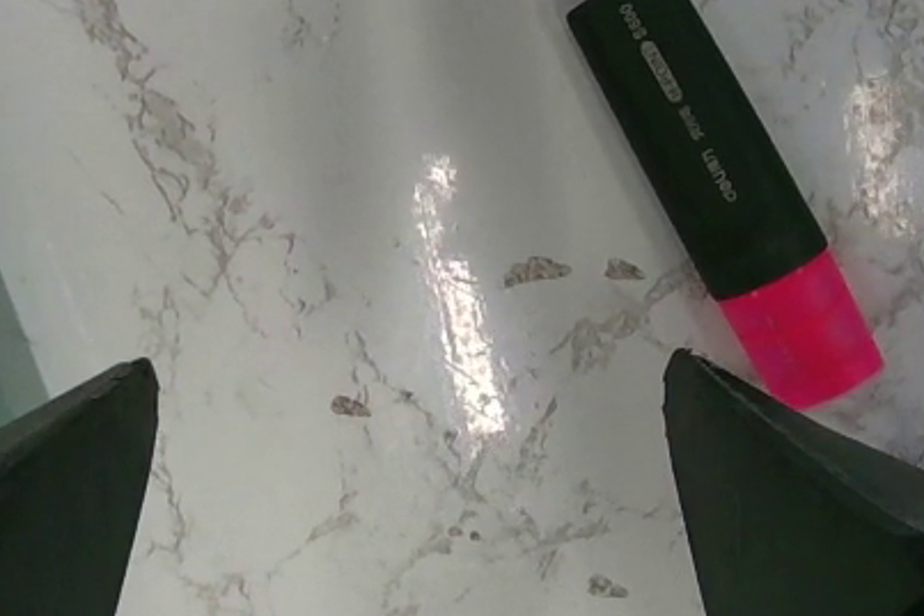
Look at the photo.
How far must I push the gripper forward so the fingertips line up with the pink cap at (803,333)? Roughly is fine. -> 3 cm
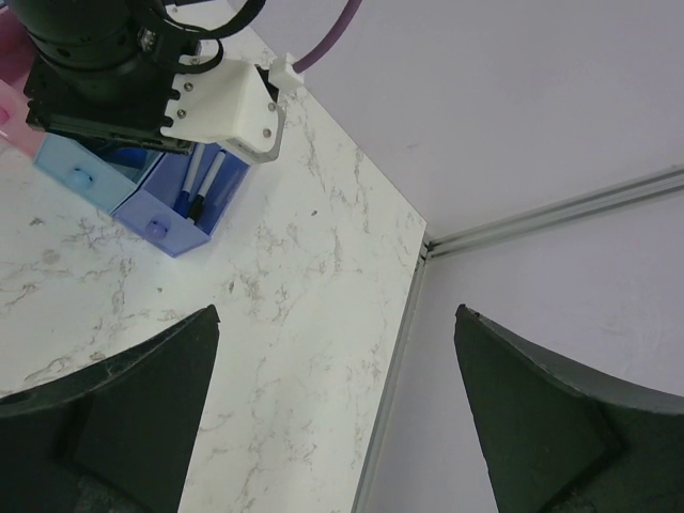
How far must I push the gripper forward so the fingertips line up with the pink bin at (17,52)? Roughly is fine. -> 30 cm
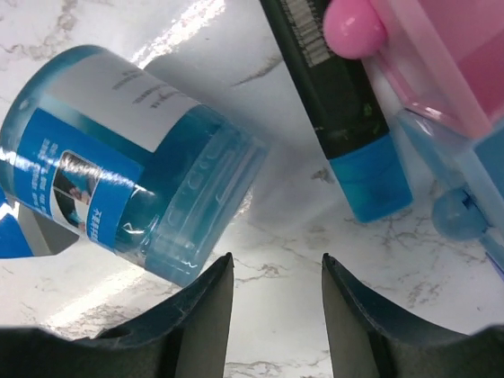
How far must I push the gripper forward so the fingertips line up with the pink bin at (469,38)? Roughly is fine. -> 5 cm
